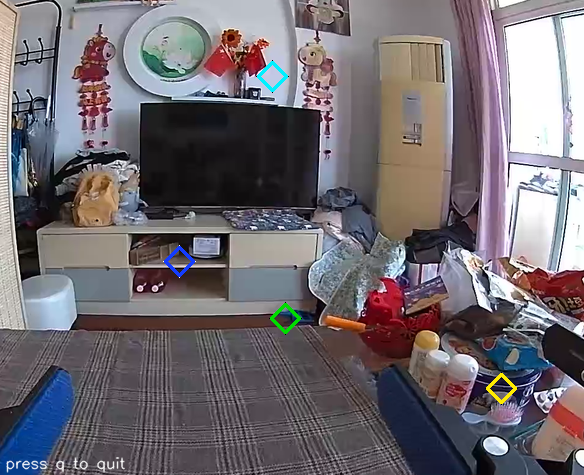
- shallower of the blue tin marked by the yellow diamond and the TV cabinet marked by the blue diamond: blue tin
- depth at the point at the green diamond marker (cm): 194
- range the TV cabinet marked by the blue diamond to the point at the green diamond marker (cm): 63
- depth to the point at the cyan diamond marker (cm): 226
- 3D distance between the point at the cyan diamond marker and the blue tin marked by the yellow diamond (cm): 219
